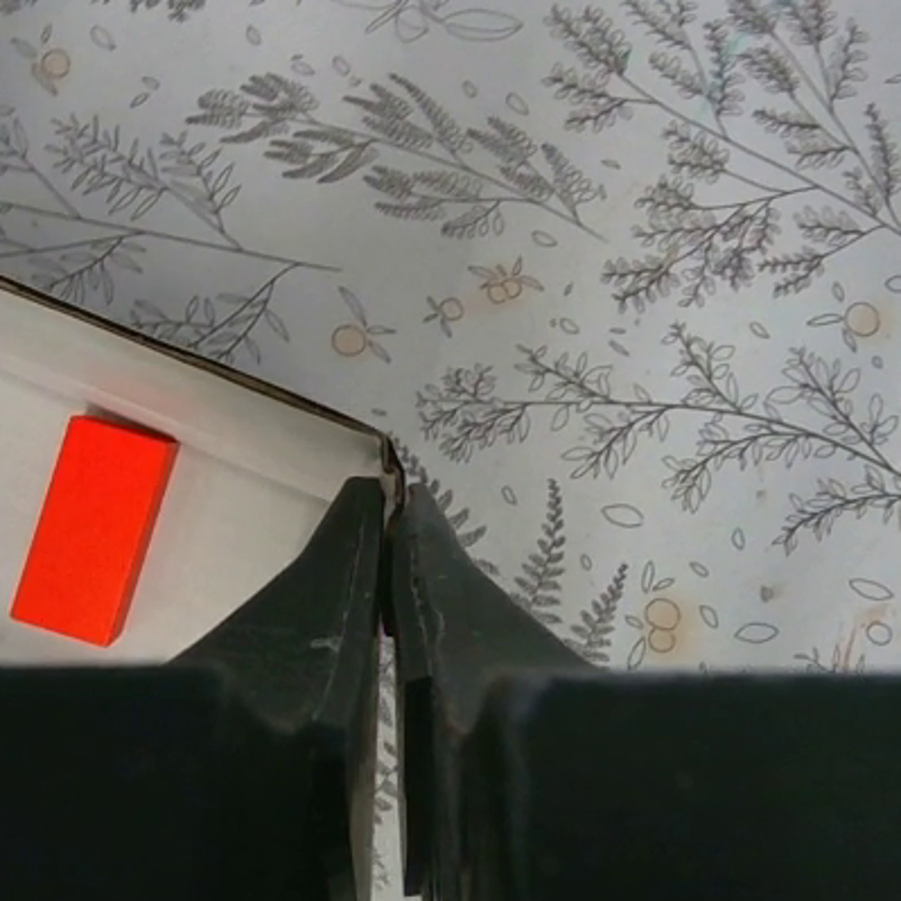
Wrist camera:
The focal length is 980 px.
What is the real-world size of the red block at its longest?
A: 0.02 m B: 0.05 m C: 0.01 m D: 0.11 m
B
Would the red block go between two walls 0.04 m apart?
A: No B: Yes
B
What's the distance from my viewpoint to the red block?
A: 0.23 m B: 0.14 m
A
